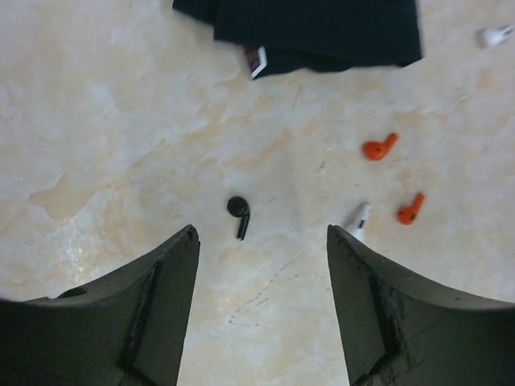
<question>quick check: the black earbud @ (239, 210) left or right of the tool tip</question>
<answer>Left</answer>
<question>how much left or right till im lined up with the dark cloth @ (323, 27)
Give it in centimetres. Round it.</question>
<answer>4 centimetres to the right</answer>
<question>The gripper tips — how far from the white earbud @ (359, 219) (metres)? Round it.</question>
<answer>~0.12 metres</answer>
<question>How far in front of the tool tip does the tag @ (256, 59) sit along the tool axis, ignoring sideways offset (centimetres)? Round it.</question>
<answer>~13 centimetres</answer>
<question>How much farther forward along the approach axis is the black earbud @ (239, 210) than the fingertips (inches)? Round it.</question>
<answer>~2 inches</answer>
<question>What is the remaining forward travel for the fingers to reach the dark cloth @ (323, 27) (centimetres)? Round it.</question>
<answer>~13 centimetres</answer>
